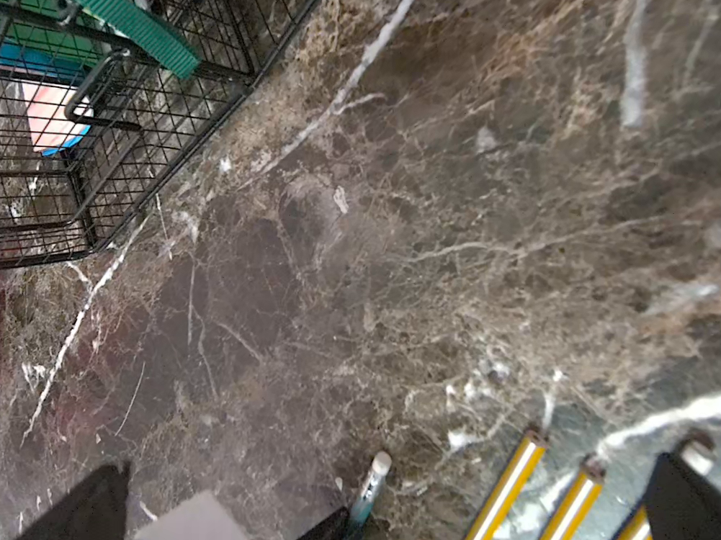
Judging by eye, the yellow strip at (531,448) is 16.7 centimeters from the camera.
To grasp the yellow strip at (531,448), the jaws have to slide right.
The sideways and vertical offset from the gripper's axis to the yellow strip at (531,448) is 5.4 centimeters to the right and 5.3 centimeters down.
